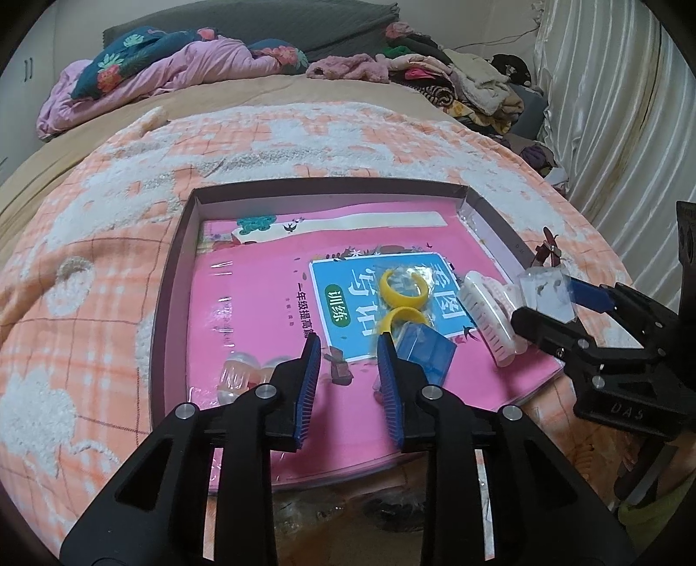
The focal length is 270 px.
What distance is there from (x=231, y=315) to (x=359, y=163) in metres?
0.282

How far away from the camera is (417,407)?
7.3 centimetres

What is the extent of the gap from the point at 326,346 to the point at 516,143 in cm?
167.4

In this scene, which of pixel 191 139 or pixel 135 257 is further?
pixel 191 139

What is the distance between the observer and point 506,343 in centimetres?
15.9

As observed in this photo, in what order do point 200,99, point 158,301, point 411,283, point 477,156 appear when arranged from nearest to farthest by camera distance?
point 158,301 → point 411,283 → point 477,156 → point 200,99

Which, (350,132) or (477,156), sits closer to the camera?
(350,132)

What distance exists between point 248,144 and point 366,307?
334 mm

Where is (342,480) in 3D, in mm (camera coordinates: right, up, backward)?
(-2, -83, -87)

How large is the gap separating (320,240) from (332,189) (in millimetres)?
58

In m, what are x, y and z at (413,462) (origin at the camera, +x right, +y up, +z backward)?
(0.038, -0.106, -0.124)

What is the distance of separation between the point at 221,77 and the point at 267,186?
1.180m

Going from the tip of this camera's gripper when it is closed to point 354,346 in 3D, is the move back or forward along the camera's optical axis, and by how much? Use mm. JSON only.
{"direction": "forward", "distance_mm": 36}

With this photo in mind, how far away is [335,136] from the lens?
1.396 feet

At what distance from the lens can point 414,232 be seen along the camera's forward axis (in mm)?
261

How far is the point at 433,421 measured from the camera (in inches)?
2.63

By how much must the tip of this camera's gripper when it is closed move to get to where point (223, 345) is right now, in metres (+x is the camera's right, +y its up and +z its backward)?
(-0.078, -0.008, -0.023)

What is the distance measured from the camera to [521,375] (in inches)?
6.60

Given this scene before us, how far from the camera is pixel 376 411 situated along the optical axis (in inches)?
5.59

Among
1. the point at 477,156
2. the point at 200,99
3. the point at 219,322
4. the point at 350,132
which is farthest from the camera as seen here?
the point at 200,99

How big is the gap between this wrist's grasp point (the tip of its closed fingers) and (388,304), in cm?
6.6

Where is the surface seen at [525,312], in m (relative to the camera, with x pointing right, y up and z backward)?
(0.101, -0.020, -0.127)

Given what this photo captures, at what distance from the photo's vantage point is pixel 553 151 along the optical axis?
122.7cm

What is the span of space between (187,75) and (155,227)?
46.82 inches

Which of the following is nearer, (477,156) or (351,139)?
(351,139)

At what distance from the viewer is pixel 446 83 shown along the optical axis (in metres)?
1.183

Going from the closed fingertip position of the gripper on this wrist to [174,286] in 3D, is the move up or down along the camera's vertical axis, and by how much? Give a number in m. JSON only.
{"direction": "up", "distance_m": 0.029}
